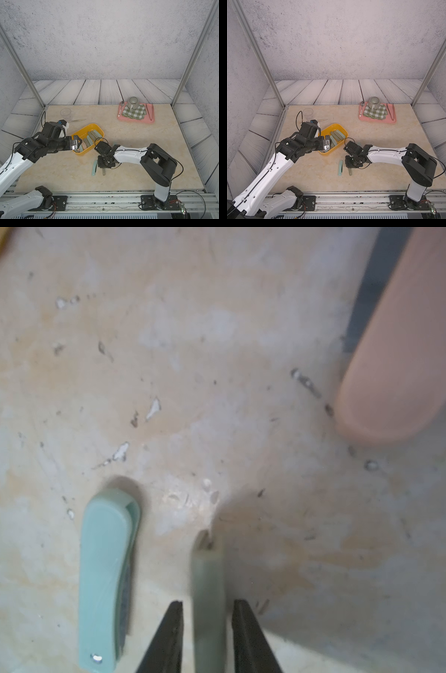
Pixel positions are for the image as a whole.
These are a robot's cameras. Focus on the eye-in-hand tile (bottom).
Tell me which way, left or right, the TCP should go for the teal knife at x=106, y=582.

Left, judging by the image.

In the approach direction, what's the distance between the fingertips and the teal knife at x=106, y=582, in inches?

The teal knife at x=106, y=582 is 0.3 inches ahead.

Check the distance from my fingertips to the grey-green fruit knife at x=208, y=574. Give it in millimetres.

About 22 millimetres from the grey-green fruit knife at x=208, y=574.

